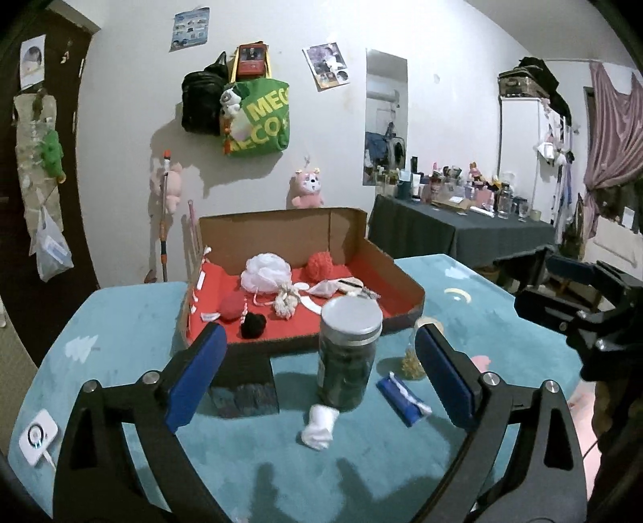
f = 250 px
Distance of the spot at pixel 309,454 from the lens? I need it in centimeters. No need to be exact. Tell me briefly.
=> The spot at pixel 309,454 lies at roughly 19 centimeters from the camera.
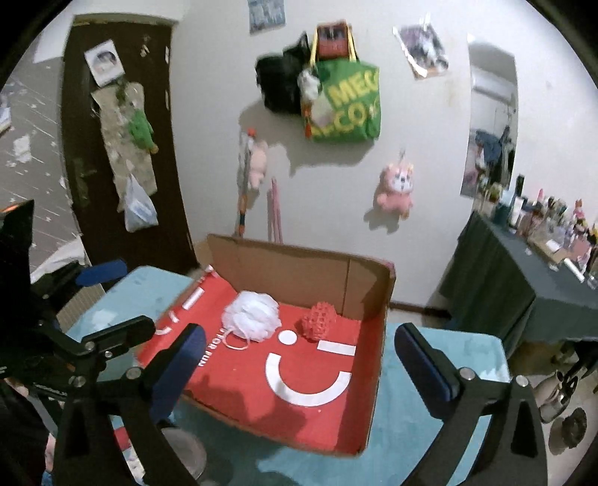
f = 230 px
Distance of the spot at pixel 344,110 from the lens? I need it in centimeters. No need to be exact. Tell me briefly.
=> The spot at pixel 344,110 lies at roughly 76 centimeters from the camera.
